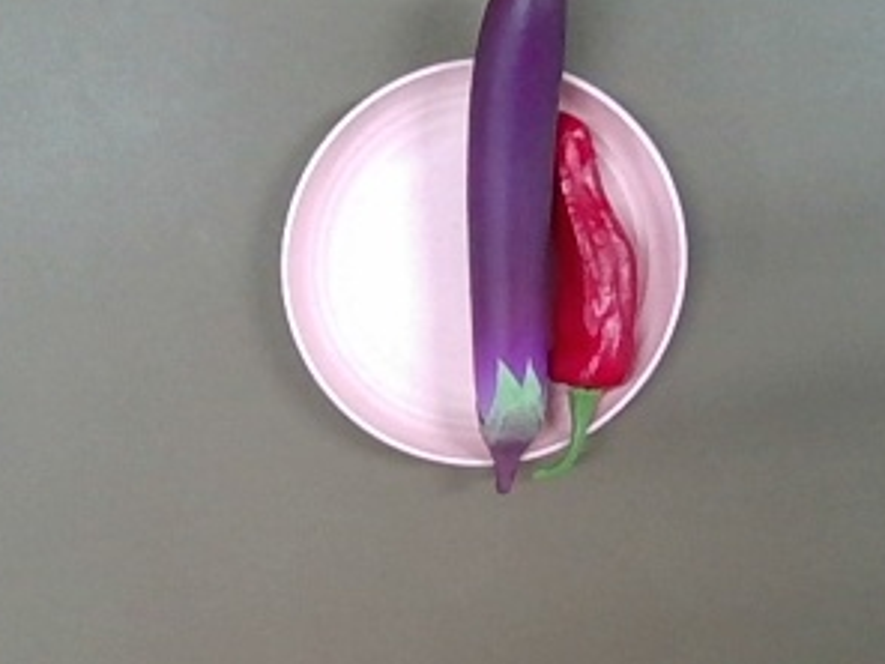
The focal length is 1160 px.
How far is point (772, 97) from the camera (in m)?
0.569
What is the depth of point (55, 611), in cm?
64.4
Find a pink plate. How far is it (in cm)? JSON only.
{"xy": [375, 228], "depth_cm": 58.2}
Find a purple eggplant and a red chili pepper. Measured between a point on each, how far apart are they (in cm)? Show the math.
Purple eggplant: at (521, 40), depth ≈ 49.6 cm
Red chili pepper: at (593, 318), depth ≈ 55.6 cm
Offset across the image ≈ 12.0 cm
Depth offset = 55.6 - 49.6 = 6.0 cm
Total distance = √(offset across the image² + depth offset²) = √(12.0² + 6.0²) = 13.4 cm
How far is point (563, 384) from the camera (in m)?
0.571
